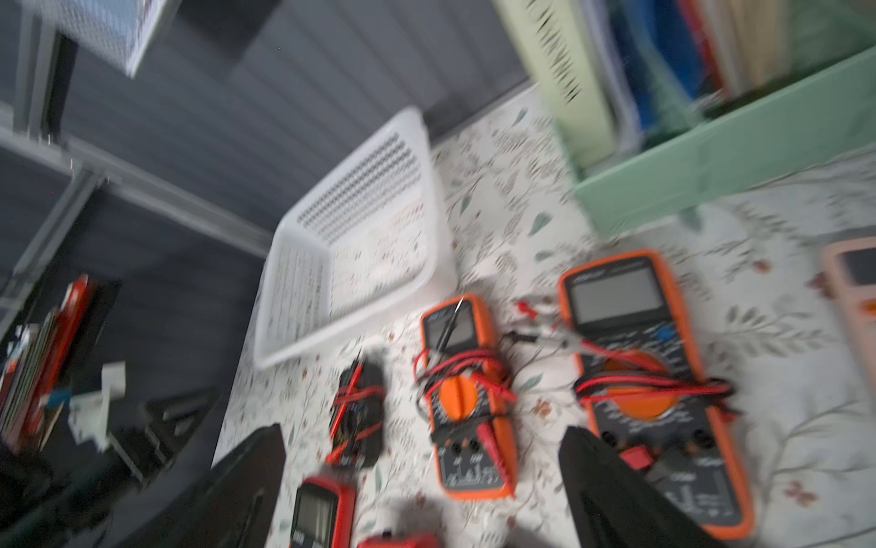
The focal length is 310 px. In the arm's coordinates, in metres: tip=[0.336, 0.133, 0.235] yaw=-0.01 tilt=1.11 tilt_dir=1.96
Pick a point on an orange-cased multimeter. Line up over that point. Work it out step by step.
Orange-cased multimeter: at (463, 385)
Going straight down, the gripper lands at: (601, 453)
Gap right in the picture ~ -0.106 m
Gap up in the picture ~ 0.055 m
Picture right, in the arm's axes = (cos(yaw), sin(yaw)) = (cos(-0.01), sin(-0.01)) = (1.000, -0.010)
Picture up, in the arm's axes = (-sin(yaw), cos(yaw)) = (0.010, 1.000)
Move = gap right * picture right + gap up * picture up = -0.106 * (1.000, -0.010) + 0.055 * (0.010, 1.000) = (-0.105, 0.056) m
Goal = tip + move = (0.336, 0.133) + (-0.105, 0.056) = (0.231, 0.189) m
Length of the move = sqrt((-0.105)**2 + 0.056**2) = 0.119 m
Lined up before the move (within 0.02 m)? 0.119 >= 0.02, so no
